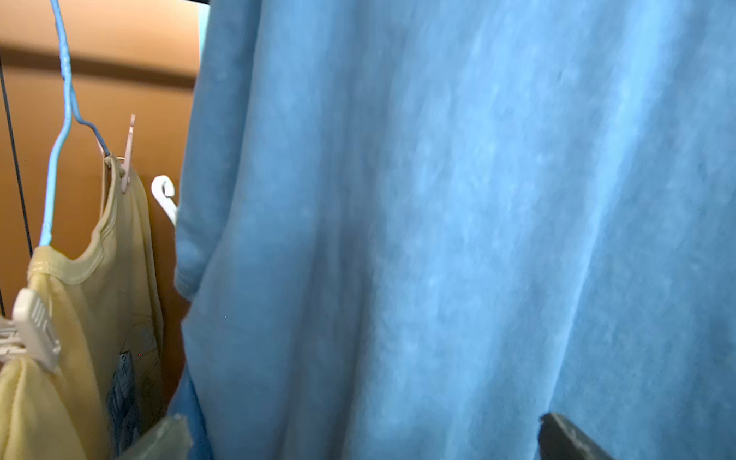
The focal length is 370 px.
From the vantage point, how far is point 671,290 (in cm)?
13.4

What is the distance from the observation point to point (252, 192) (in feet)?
0.452

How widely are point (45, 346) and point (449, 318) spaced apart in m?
0.179

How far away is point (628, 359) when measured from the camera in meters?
0.139

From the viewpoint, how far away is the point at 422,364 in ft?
0.402

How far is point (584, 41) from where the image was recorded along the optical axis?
0.113 m

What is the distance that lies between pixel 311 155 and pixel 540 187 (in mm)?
81

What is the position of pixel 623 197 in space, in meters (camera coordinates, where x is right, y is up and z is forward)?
(0.091, 0.011, 0.130)

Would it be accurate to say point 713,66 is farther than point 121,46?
No

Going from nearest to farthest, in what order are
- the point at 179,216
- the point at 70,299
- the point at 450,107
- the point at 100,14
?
1. the point at 450,107
2. the point at 179,216
3. the point at 70,299
4. the point at 100,14

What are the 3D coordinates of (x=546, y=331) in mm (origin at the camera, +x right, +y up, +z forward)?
(63, -34, 131)

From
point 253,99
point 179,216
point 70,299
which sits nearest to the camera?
point 253,99

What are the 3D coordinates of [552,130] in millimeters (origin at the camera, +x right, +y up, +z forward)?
(59, 30, 118)

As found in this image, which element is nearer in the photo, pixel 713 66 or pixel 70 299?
pixel 713 66

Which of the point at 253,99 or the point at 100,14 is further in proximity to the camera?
the point at 100,14

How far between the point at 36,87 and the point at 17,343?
39.0 cm

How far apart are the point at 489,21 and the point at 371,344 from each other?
0.098 meters

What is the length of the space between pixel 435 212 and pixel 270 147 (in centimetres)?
6.4

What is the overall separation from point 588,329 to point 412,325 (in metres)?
0.073

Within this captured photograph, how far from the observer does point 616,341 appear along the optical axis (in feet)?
0.457

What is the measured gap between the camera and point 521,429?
134mm

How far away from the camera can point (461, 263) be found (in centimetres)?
12.0

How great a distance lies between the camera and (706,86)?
119mm
